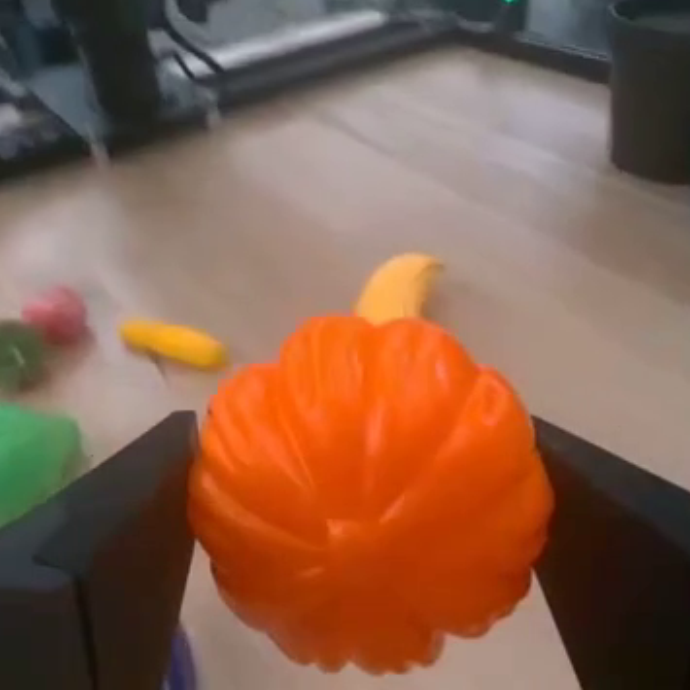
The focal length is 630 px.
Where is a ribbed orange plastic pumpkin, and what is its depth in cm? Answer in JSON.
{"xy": [374, 494], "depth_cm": 7.5}
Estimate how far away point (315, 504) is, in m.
0.08
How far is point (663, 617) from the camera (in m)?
0.07
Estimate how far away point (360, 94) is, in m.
0.61
